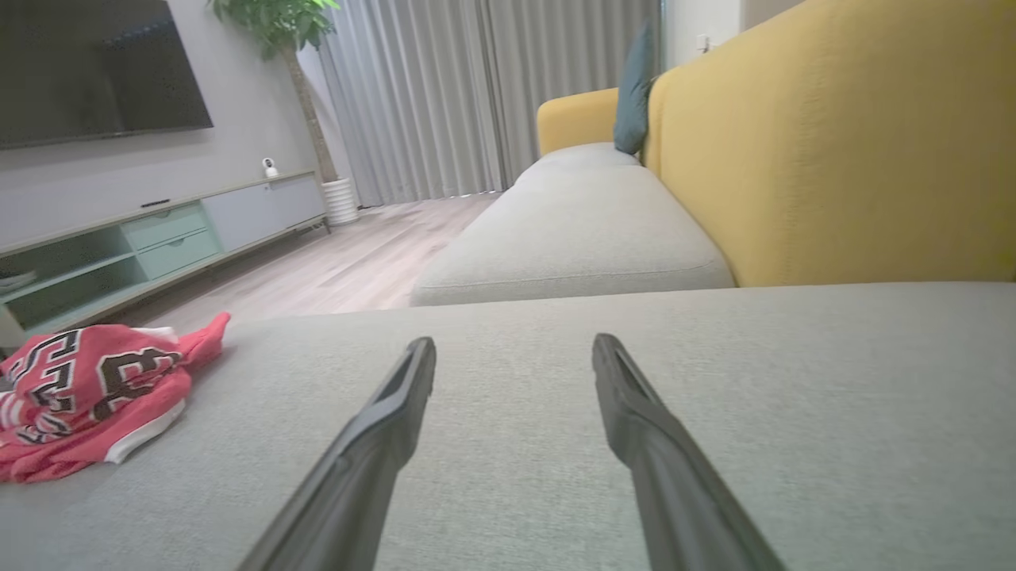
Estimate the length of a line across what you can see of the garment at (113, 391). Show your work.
Physical span: about 12.0 cm
Edges: (107, 324), (121, 463)
Apparent span = sqrt((121 - 107)^2 + (463 - 324)^2) = 140 px
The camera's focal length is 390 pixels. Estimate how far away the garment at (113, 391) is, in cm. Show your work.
Distance from the camera = focal length * physical span / apparent span = 390 * 12.0 / 140 = 33.4 cm
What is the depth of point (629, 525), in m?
0.19
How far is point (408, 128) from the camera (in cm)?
370.9
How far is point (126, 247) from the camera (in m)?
1.78
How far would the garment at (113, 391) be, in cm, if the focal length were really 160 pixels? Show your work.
Distance from the camera = focal length * physical span / apparent span = 160 * 12.0 / 140 = 13.7 cm
